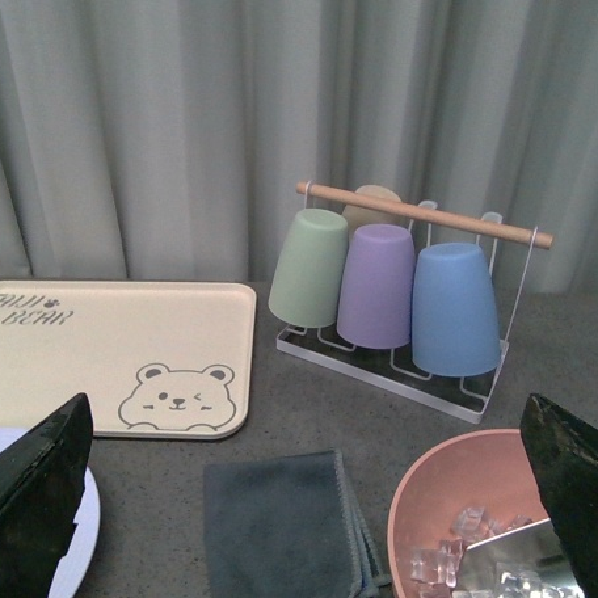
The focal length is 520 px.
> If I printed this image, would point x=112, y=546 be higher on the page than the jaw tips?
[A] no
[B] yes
A
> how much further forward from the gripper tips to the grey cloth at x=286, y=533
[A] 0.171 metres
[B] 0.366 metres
A
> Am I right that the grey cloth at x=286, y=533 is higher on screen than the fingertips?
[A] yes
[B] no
B
